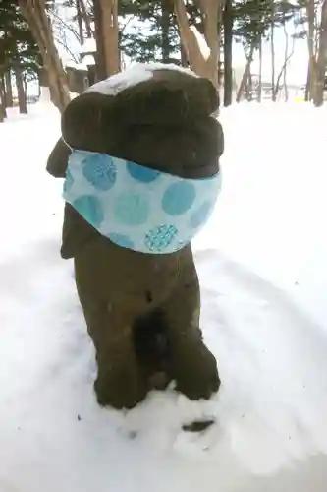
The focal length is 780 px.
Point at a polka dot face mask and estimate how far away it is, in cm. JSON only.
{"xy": [137, 203], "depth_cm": 164.6}
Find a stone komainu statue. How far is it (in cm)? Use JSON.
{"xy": [141, 223], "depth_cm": 166.7}
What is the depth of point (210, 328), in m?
2.273
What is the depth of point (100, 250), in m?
1.771
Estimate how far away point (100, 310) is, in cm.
182.6
